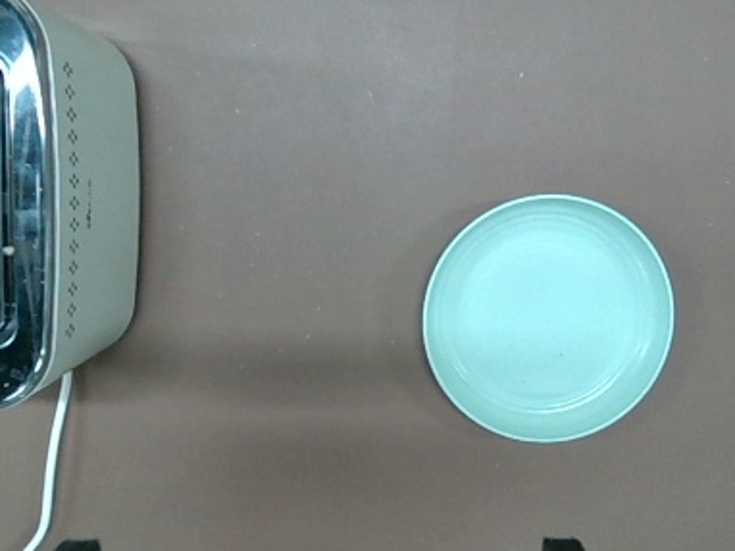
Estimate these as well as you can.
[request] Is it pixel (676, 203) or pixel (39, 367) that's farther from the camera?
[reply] pixel (676, 203)
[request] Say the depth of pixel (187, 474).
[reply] 62.9 cm
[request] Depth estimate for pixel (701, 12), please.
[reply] 57.9 cm
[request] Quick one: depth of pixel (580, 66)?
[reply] 58.5 cm
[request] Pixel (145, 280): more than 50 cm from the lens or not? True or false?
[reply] true
